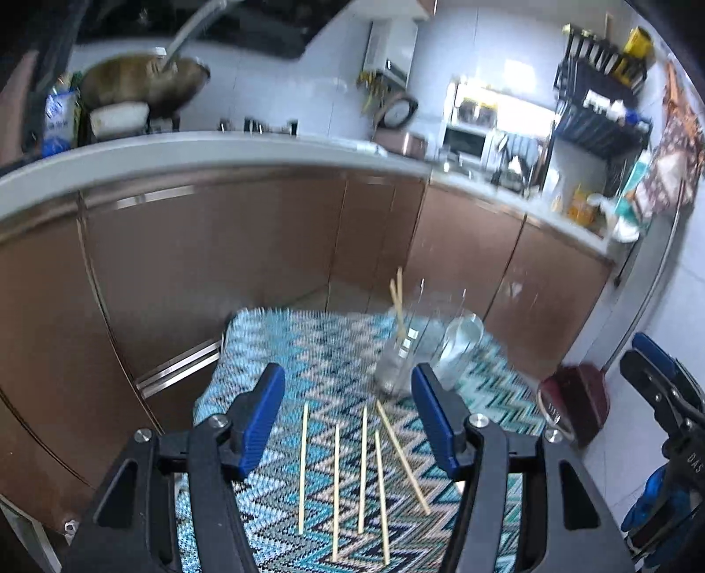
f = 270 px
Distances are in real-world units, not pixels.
measured distance the spot at column 563, row 193 to the spot at column 244, row 193:
155.7 cm
the spot at column 137, row 193 vs the spot at column 175, row 350 nearer camera:
the spot at column 137, row 193
more distant of the spot at column 260, row 425 / the spot at column 244, row 193:
the spot at column 244, row 193
distance from the spot at column 260, row 425 to the spot at column 130, row 376:
44.4 cm
depth order the spot at column 563, row 193 vs the spot at column 518, row 218 - farther:
the spot at column 563, row 193
the spot at column 130, row 376 camera distance:
34.2 cm
